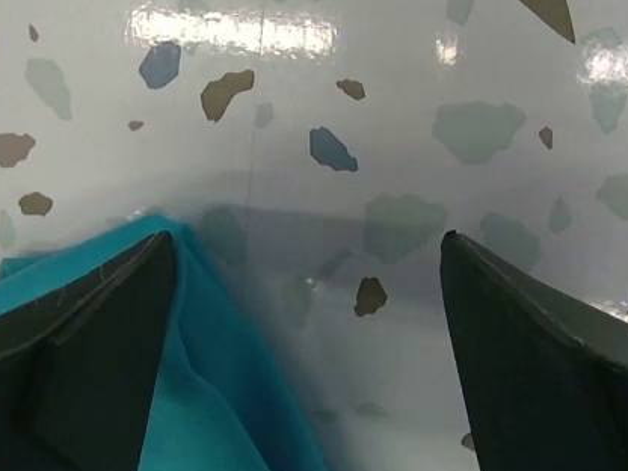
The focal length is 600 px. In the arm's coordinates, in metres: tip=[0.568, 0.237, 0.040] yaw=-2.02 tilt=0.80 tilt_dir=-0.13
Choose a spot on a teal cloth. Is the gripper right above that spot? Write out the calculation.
Teal cloth: at (230, 455)
Spot straight below the gripper: (326, 232)
Gap right in the picture ≈ -0.020 m
Gap up in the picture ≈ -0.060 m
Picture right, in the arm's axes = (cos(yaw), sin(yaw)) = (cos(-2.02), sin(-2.02)) = (-0.434, -0.901)
Picture up, in the arm's axes = (-sin(yaw), cos(yaw)) = (0.901, -0.434)
Move = gap right × picture right + gap up × picture up = -0.020 × (-0.434, -0.901) + (-0.060) × (0.901, -0.434) = (-0.045, 0.044) m
Target = tip + move = (0.568, 0.237) + (-0.045, 0.044) = (0.523, 0.281) m
Length of the move = √((-0.045)² + 0.044²) = 0.063 m
Lined up (within 0.02 m)? 0.063 ≥ 0.02, so no
